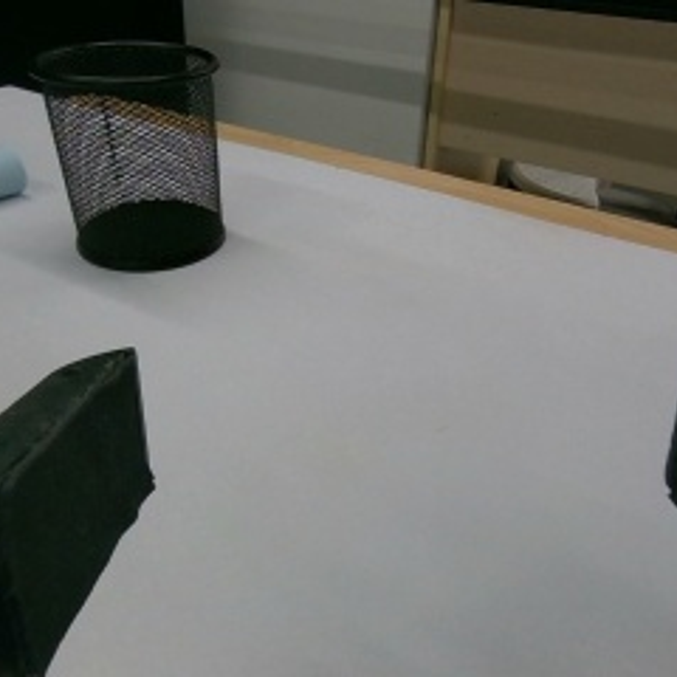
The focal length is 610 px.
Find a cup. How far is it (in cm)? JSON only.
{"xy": [131, 97], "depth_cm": 27.5}
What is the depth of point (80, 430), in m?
0.076
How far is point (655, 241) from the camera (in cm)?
43.1
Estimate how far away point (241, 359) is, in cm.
26.6
